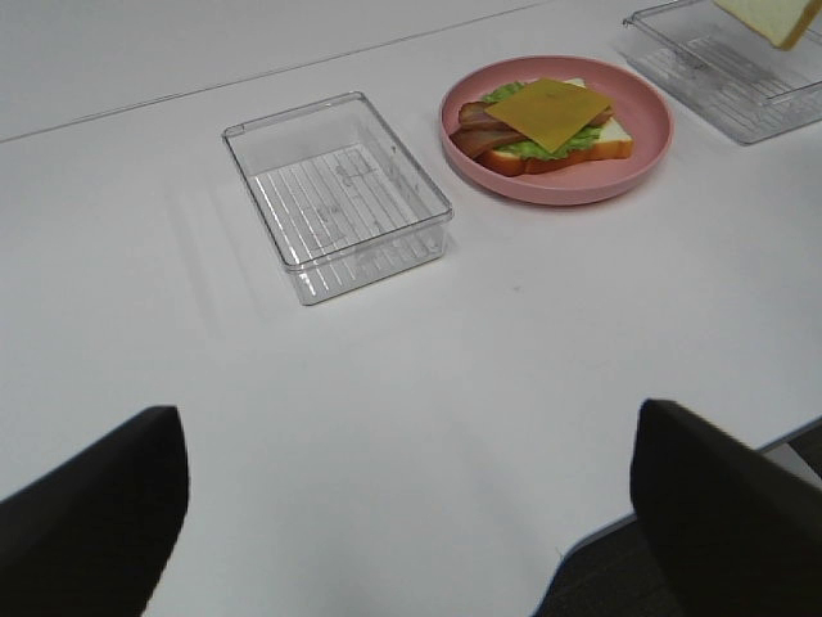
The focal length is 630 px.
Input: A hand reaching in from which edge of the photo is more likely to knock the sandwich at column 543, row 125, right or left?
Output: right
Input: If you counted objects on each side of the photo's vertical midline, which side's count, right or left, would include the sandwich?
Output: right
